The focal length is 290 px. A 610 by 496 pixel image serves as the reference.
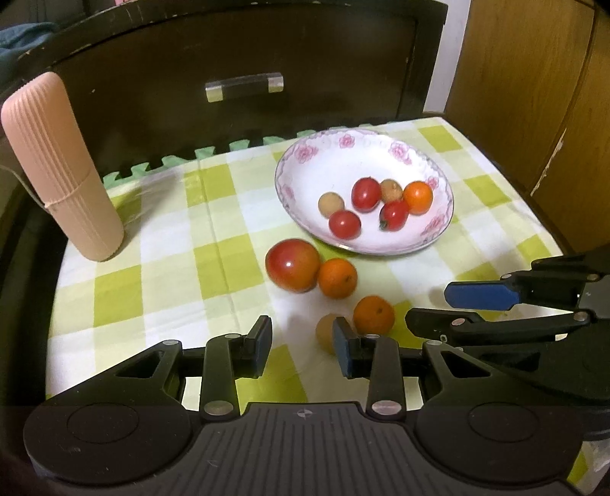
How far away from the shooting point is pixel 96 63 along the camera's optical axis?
0.20 metres

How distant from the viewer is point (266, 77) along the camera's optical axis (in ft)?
0.93

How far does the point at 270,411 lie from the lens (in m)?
0.06

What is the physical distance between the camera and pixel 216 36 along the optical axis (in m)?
0.23

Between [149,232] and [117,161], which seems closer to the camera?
[149,232]

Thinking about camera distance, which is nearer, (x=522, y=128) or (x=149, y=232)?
(x=149, y=232)

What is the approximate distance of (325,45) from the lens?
0.898 feet

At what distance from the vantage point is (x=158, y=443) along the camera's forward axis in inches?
1.76

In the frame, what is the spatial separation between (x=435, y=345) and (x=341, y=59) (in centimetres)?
34.6

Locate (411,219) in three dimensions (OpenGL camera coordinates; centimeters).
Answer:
(11.0, 3.9, -27.7)

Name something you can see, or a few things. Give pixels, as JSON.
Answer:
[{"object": "brown longan", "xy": [325, 333]}]

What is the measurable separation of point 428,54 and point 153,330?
0.47 meters

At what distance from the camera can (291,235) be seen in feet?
0.89

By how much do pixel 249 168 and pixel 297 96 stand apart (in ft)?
0.38

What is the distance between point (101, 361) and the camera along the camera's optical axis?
0.18 meters

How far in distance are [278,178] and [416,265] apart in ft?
0.52

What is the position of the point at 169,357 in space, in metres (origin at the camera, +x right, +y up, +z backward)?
(-0.045, -0.033, -0.083)

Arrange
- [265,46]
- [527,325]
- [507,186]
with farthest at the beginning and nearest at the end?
[507,186] → [265,46] → [527,325]
